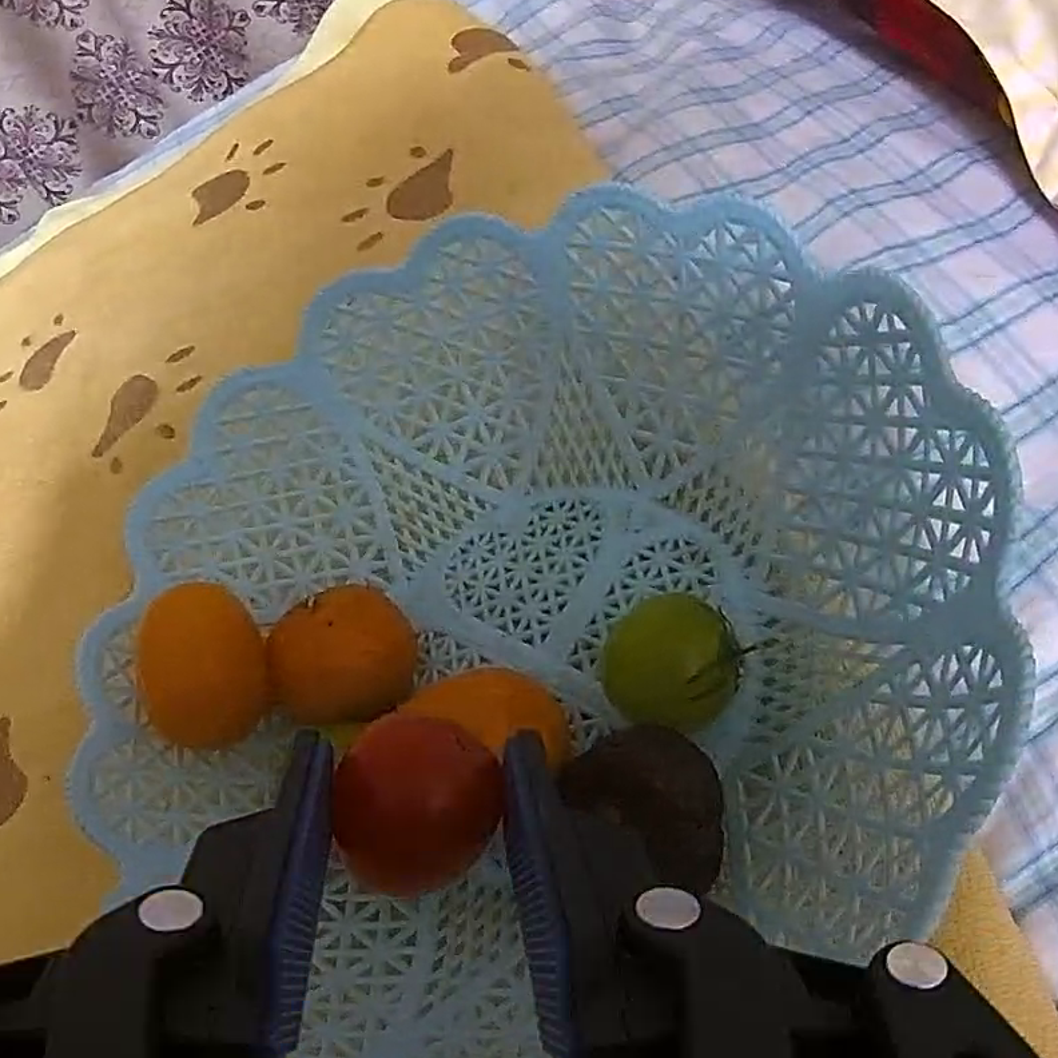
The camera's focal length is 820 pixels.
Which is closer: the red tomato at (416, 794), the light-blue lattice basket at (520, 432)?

The red tomato.

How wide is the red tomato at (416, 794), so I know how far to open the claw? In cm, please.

2.5 centimetres.

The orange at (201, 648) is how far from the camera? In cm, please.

19.1 centimetres.

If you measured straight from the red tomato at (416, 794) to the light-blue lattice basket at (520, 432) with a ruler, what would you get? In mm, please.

132 millimetres.

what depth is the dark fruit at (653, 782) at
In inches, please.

5.6 inches.

